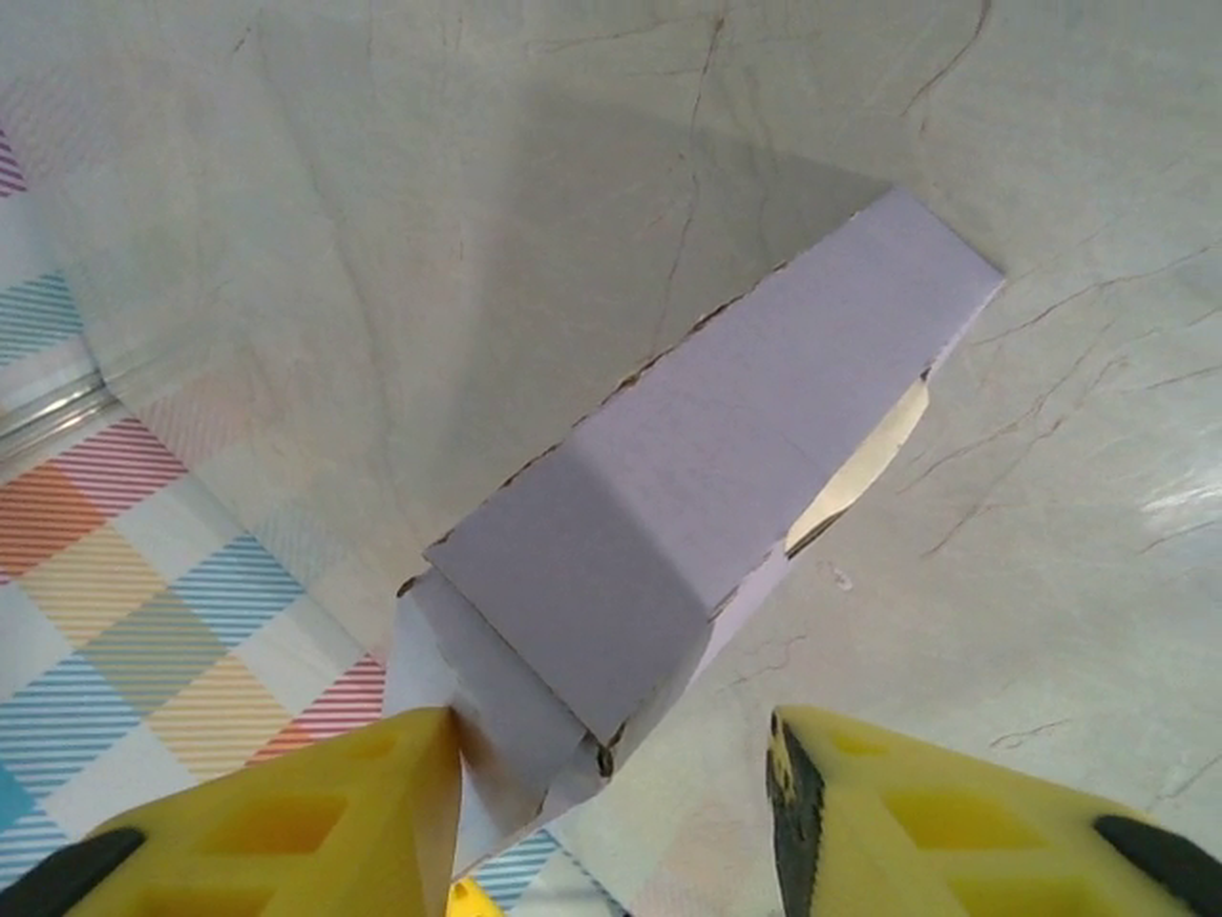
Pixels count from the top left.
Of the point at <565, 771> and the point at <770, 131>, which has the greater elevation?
point at <565, 771>
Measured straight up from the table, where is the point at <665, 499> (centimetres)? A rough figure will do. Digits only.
10
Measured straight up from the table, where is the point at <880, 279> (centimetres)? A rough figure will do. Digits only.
3
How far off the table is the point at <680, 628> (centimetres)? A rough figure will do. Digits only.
11
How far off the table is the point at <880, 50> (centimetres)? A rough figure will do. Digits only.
0
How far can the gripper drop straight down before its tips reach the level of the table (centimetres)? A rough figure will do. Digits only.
12
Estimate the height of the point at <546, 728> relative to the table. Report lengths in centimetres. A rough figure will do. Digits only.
13
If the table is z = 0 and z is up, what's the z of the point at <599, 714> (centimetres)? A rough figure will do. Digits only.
13
